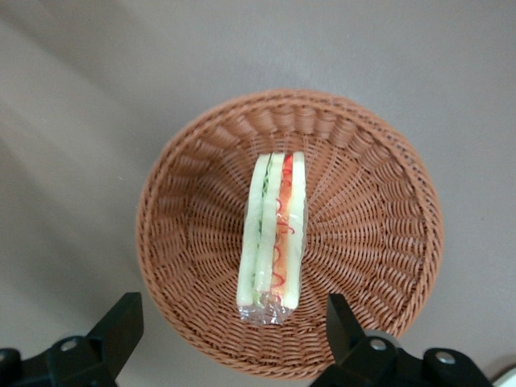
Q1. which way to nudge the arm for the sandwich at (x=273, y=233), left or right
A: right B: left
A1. A

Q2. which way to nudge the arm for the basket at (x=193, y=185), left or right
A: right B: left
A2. B

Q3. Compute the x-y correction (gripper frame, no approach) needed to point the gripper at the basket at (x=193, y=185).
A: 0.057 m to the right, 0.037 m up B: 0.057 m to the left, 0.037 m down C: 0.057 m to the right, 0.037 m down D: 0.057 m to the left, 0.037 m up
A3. D

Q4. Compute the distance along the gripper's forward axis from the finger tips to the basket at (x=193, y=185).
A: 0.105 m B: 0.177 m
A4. B

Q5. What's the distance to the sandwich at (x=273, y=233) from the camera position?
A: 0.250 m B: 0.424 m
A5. A

